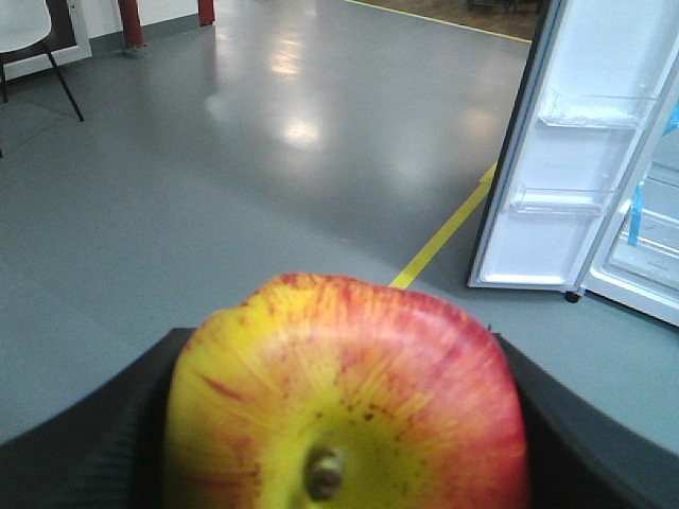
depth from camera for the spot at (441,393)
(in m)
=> The depth is 0.09 metres.
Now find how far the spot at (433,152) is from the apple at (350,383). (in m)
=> It's about 2.64 metres.
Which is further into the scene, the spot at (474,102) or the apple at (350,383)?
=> Farther: the spot at (474,102)
